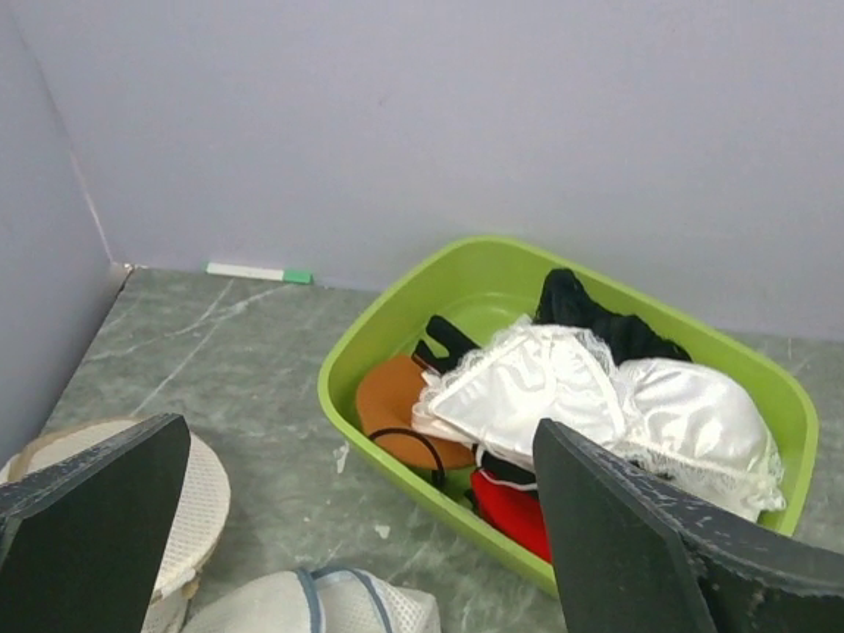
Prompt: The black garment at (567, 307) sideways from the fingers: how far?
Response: 16.0 centimetres right.

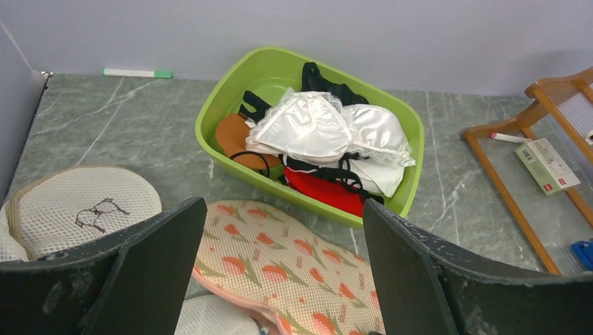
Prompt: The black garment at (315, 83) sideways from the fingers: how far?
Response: 3.7 centimetres right.

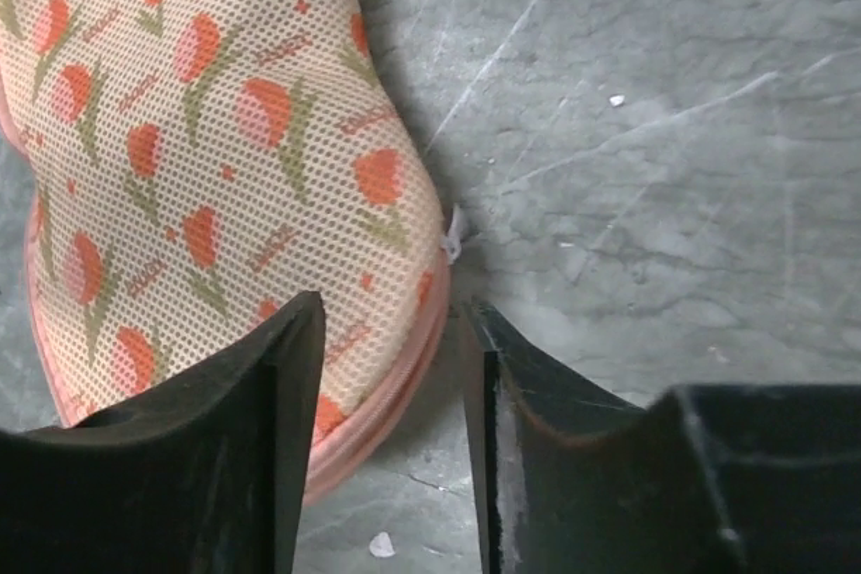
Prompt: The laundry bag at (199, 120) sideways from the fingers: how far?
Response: 7.6 centimetres left.

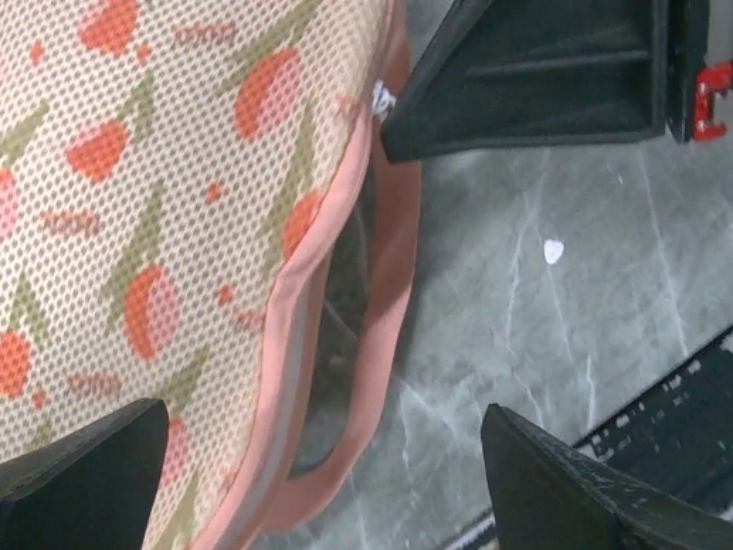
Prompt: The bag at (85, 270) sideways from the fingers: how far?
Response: 7.9 centimetres left.

